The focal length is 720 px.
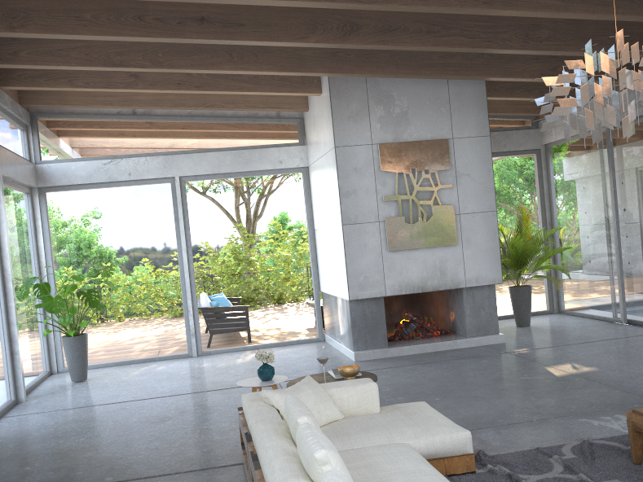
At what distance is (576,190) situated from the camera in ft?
35.7

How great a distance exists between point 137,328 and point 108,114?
315cm

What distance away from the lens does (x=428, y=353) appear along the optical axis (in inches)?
356

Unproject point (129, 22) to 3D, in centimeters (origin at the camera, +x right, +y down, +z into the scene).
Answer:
(-180, -204, 682)

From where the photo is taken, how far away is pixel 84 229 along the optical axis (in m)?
10.5

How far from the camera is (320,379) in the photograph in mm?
5768

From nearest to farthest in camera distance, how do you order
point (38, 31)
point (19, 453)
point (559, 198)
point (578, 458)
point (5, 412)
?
point (578, 458) → point (19, 453) → point (38, 31) → point (5, 412) → point (559, 198)

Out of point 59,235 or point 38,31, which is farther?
point 59,235

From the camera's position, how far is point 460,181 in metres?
9.24

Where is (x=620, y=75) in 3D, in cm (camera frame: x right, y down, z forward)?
(148, -82, 360)

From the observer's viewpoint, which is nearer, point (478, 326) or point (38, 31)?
point (38, 31)

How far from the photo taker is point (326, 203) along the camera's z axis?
9870 millimetres

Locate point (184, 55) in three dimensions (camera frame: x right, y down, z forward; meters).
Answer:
(-1.51, -2.05, 8.07)

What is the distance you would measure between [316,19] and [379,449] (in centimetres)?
452

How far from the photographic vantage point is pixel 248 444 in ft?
13.7

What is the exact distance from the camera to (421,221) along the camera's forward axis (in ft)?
29.9

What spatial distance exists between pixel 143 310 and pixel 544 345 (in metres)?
5.66

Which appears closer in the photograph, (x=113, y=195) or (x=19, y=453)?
(x=19, y=453)

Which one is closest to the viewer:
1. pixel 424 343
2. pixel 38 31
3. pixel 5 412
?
pixel 38 31

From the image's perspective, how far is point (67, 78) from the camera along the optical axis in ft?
29.2

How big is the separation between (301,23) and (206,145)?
4.07m

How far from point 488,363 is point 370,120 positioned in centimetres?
330

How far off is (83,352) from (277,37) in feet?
16.1
